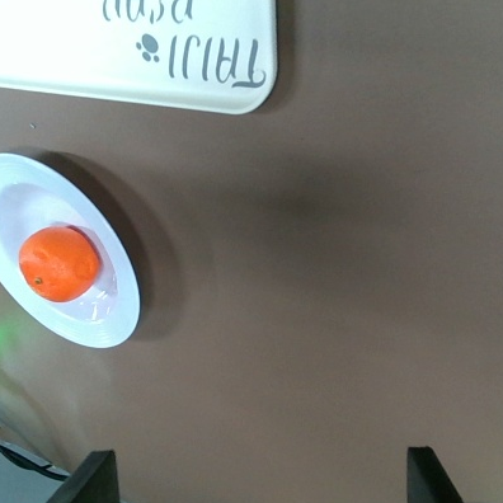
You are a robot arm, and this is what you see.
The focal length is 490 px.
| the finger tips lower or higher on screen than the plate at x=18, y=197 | lower |
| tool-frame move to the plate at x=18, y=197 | left by 263 mm, then up by 100 mm, then forward by 338 mm |
